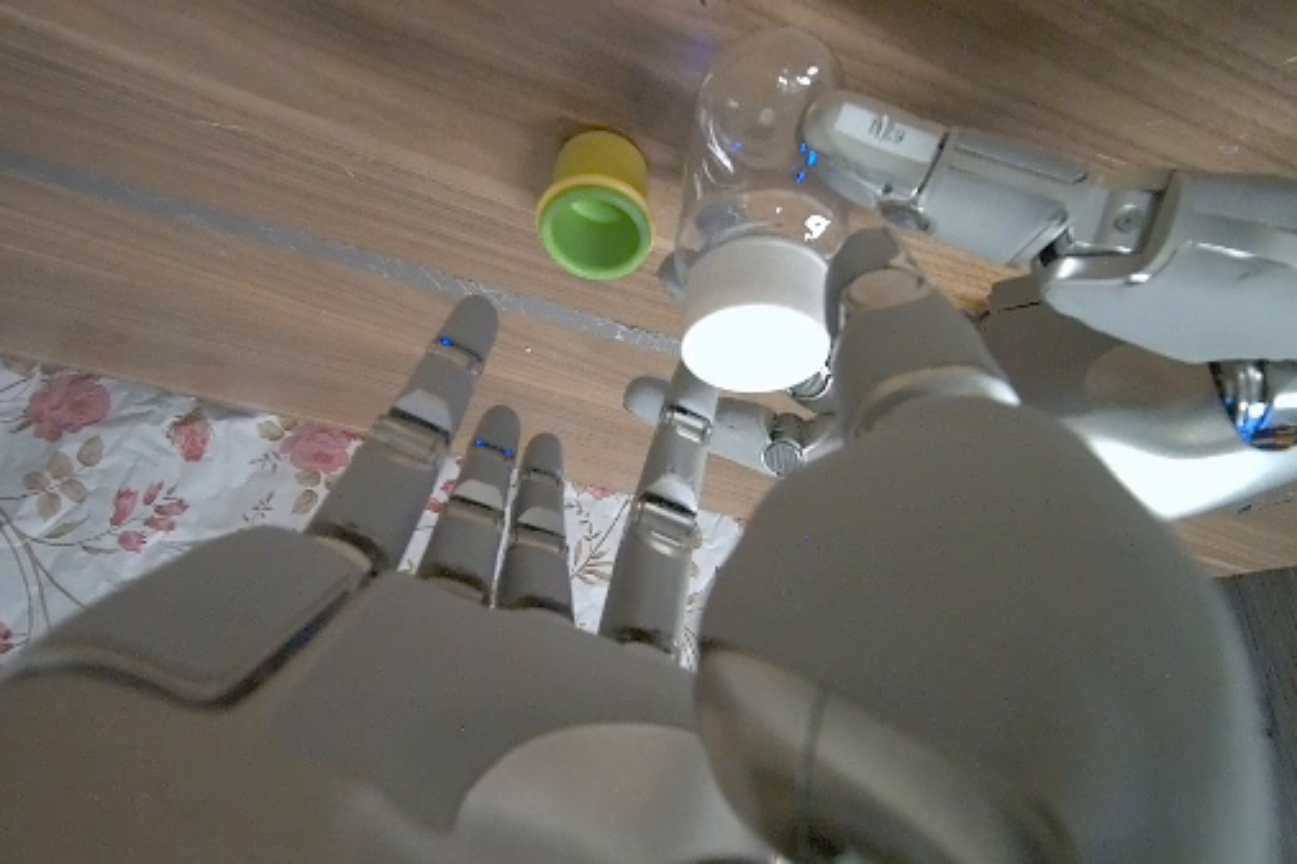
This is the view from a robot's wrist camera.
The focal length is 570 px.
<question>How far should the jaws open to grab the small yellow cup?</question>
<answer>Maybe 4.6 cm.</answer>
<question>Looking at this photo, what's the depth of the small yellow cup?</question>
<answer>Roughly 25.6 cm from the viewpoint.</answer>
